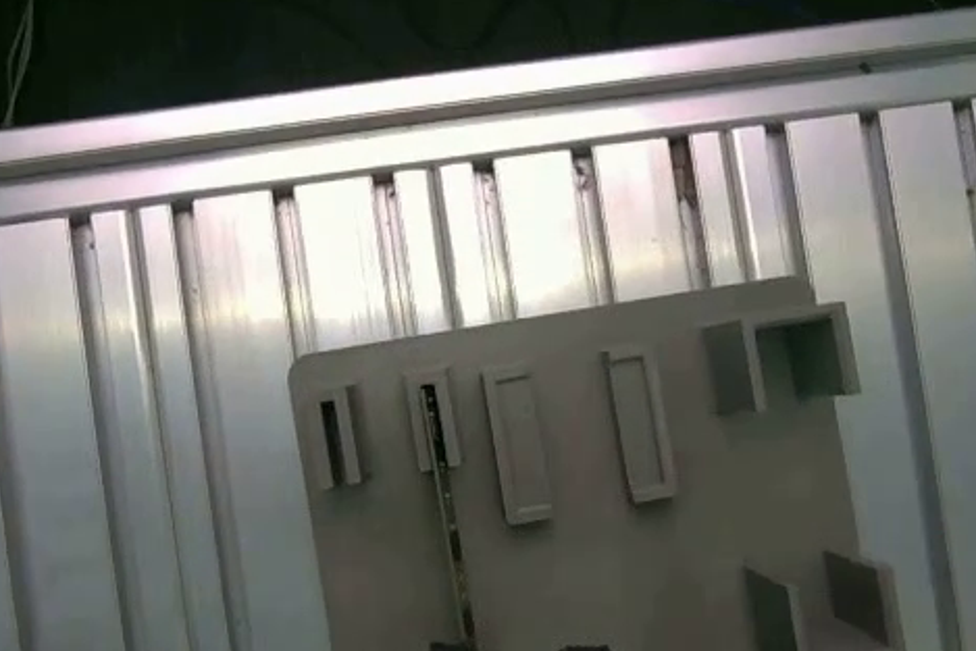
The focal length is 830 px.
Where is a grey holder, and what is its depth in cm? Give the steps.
Location: (835, 633)
Edge pixels: (756, 628), (895, 602)
Size in pixels = √((895 - 756)² + (628 - 602)²) = 141 px
Physical size ≈ 5.0 cm
Distance from the camera = focal length · physical size / size in pixels = 830 · 5.0 / 141 = 29.4 cm
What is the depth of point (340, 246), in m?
0.32
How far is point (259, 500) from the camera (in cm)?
31.9
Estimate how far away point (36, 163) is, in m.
0.32
